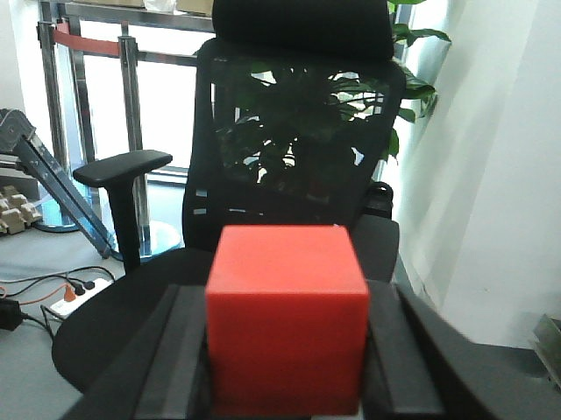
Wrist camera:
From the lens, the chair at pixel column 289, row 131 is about 100.0 cm away.
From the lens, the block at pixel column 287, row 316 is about 8.5 cm away.
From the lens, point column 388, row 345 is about 8.9 cm away.
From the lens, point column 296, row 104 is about 98.3 cm away.
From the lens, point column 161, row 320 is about 9.5 cm away.
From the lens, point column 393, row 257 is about 70.0 cm away.
